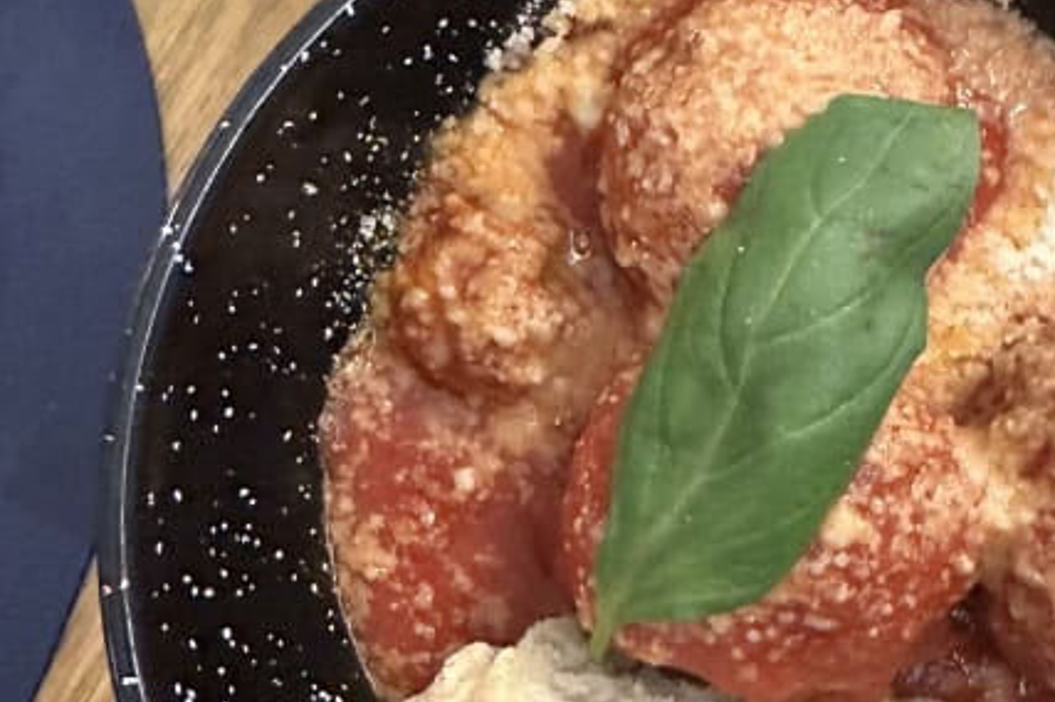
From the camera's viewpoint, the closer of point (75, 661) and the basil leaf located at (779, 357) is the basil leaf located at (779, 357).
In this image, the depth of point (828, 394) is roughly 339 mm.
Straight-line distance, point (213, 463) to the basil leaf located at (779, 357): 82 mm.
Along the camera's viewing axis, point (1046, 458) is 362 mm out.
